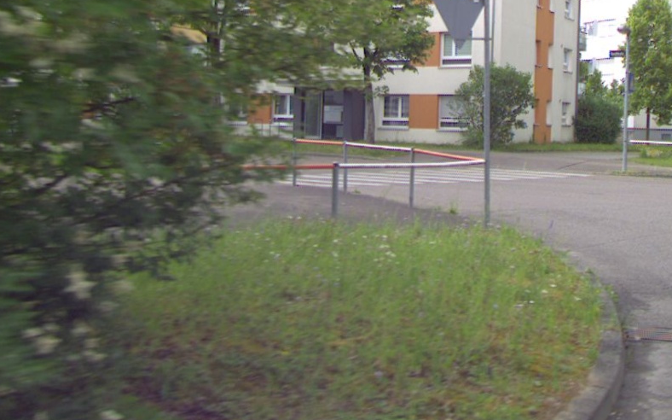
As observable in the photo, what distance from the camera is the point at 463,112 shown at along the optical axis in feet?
115

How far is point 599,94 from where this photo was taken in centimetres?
5528

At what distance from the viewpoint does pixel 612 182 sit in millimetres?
20573

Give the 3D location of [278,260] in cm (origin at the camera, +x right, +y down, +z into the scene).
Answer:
(-45, 38, 682)

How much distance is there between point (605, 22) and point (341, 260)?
59866 mm

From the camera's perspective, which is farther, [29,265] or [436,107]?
[436,107]

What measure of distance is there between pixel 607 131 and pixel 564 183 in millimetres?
25872

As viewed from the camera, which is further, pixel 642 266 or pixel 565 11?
pixel 565 11

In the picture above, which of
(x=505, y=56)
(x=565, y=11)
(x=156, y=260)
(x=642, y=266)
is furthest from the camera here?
(x=565, y=11)

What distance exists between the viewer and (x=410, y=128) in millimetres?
38560

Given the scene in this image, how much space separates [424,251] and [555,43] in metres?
36.4

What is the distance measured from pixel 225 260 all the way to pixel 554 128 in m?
37.6

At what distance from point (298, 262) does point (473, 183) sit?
1321 cm

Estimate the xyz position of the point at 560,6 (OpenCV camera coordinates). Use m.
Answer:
(11.36, -9.87, 41.69)

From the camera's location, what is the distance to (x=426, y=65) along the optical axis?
3784cm

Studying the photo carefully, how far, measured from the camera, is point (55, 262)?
6.72 m

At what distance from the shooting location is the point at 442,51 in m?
37.6

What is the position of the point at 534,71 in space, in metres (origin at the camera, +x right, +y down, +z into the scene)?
(9.38, -6.28, 39.19)

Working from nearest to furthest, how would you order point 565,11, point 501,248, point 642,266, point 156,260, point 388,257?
point 156,260 → point 388,257 → point 501,248 → point 642,266 → point 565,11

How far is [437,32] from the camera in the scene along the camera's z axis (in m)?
37.5

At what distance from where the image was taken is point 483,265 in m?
7.71

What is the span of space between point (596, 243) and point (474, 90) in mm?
23758
